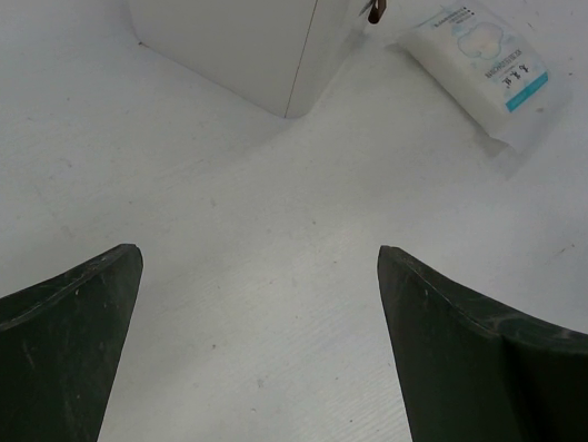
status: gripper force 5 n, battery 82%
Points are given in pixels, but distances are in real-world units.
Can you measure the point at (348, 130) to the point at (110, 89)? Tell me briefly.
About 0.227 m.
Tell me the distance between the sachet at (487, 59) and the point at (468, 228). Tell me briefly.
Just about 0.167 m.
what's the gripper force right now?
5 n
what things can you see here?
i can see a white box-like object, a clear plastic packet with something white inside, a bit of something brown at the top, and two dark gripper fingers on a pale surface.
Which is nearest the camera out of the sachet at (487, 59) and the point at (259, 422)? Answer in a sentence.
The closer one is the point at (259, 422).
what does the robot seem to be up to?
maybe getting ready to pick something up, but it's not clear
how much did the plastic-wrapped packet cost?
i can't tell the price from this photo.
